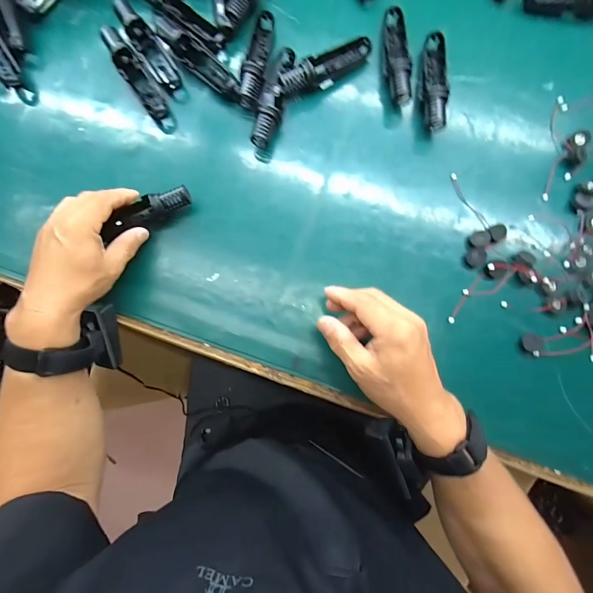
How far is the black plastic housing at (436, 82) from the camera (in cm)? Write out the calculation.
Edge pixels: (434, 31), (433, 133)
Actual size ~ 12.3 cm
Size in pixels = sqrt((434 - 433)**2 + (133 - 31)**2) = 102 px
Focal length ~ 320 px
Distance = focal length * actual size / size in pixels = 320 * 12.3 / 102 = 38.6 cm
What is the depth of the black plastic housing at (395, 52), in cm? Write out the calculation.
Edge pixels: (397, 6), (399, 110)
Actual size ~ 12.6 cm
Size in pixels = sqrt((399 - 397)**2 + (110 - 6)**2) = 104 px
Distance = focal length * actual size / size in pixels = 320 * 12.6 / 104 = 38.8 cm
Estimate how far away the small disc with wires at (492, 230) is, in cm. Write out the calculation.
Edge pixels: (449, 178), (506, 237)
Actual size ~ 9.4 cm
Size in pixels = sqrt((506 - 449)**2 + (237 - 178)**2) = 82 px
Distance = focal length * actual size / size in pixels = 320 * 9.4 / 82 = 36.7 cm
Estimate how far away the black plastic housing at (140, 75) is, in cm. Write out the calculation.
Edge pixels: (101, 27), (174, 130)
Actual size ~ 15.4 cm
Size in pixels = sqrt((174 - 101)**2 + (130 - 27)**2) = 126 px
Distance = focal length * actual size / size in pixels = 320 * 15.4 / 126 = 39.1 cm
